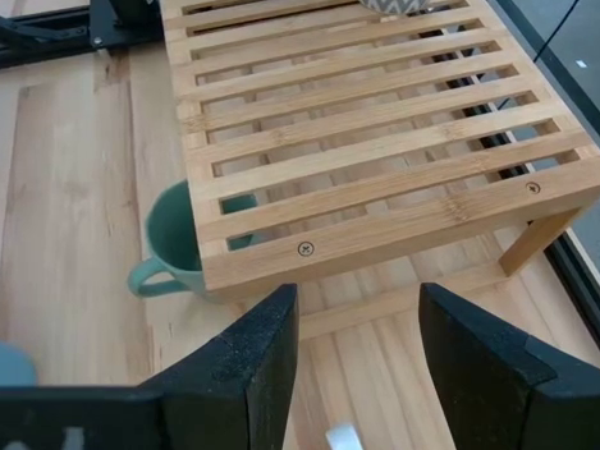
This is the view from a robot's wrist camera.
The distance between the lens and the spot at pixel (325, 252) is 23 centimeters.
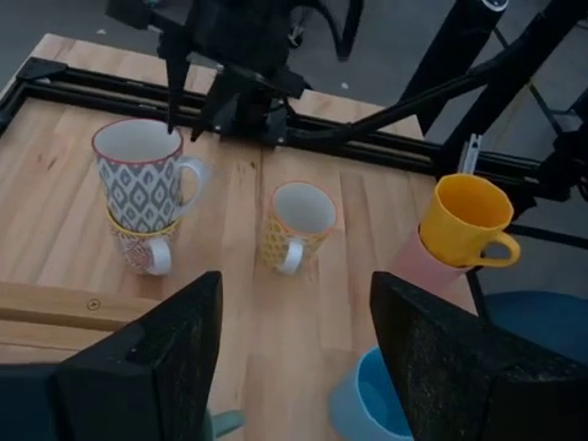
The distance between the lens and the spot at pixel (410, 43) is 295 centimeters.
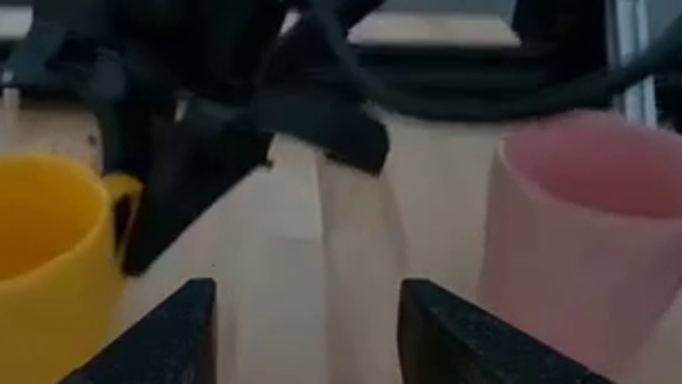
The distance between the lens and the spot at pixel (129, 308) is 35 centimeters.
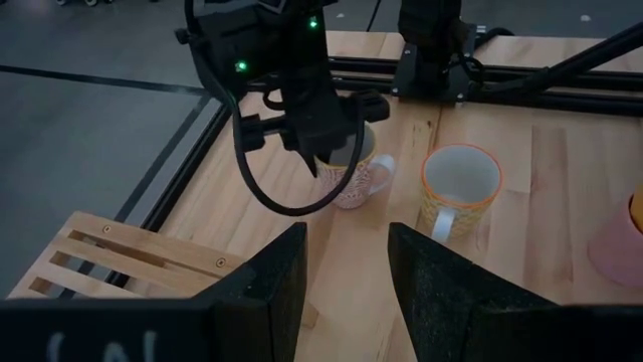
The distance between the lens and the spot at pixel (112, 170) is 175 centimeters.
